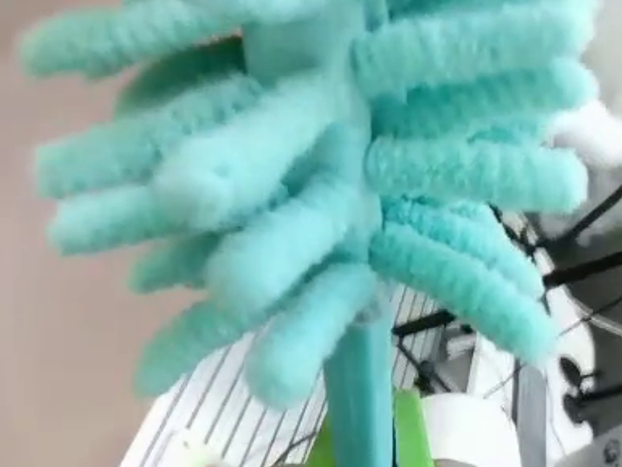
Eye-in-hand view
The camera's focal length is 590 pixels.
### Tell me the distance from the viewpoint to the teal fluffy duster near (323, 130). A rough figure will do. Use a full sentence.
From the lens, the teal fluffy duster near (323, 130) is about 81 millimetres away.

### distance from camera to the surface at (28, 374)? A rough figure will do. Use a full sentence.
Seen from the camera, the surface at (28, 374) lies at a depth of 410 millimetres.

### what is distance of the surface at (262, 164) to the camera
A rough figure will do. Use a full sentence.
The distance from the camera to the surface at (262, 164) is 72 millimetres.

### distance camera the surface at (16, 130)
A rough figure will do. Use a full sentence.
The surface at (16, 130) sits 469 millimetres from the camera.

